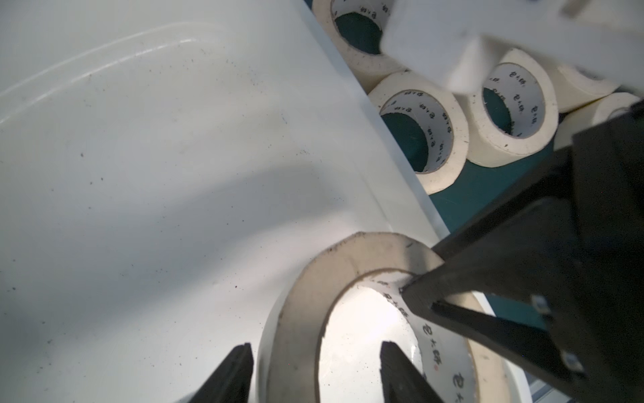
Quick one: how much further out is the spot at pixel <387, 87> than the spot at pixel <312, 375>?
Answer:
The spot at pixel <387, 87> is 5.1 inches farther back.
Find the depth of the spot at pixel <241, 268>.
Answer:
The spot at pixel <241, 268> sits about 8.3 inches away.
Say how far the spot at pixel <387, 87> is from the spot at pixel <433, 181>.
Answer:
~3.7 inches
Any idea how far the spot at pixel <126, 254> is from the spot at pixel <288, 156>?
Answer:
~6.4 inches
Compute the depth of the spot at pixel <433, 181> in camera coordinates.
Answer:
I'd say 8.5 inches.
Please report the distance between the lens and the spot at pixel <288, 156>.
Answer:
It's about 8.8 inches away.
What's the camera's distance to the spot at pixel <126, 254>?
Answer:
Roughly 7.7 inches.
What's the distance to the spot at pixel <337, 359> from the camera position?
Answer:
8.5 inches, roughly.
